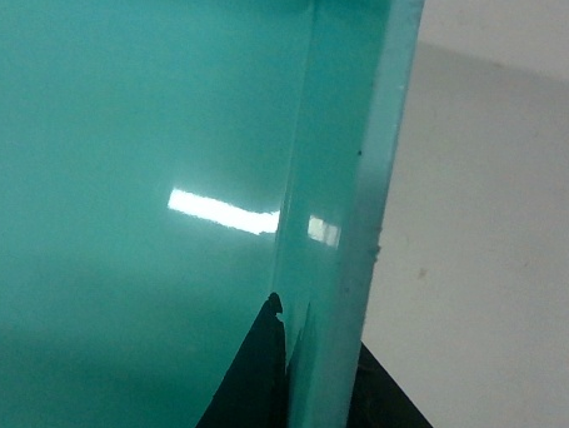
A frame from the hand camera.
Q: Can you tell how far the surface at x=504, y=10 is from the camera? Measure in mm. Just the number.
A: 177
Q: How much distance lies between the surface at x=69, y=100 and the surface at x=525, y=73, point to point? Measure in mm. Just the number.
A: 153
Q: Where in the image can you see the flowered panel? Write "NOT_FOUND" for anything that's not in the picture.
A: NOT_FOUND
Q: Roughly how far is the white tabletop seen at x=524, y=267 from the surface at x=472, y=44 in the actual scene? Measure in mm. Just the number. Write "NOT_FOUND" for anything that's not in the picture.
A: 77
